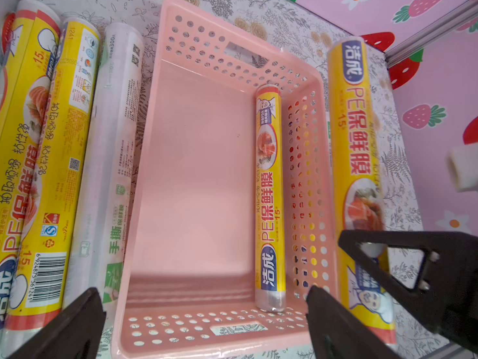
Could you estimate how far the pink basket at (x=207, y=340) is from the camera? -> 19.0 cm.
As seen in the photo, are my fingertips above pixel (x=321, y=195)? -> No.
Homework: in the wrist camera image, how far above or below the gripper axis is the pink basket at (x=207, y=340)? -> 12.2 cm down.
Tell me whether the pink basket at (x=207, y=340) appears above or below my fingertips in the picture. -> Below.
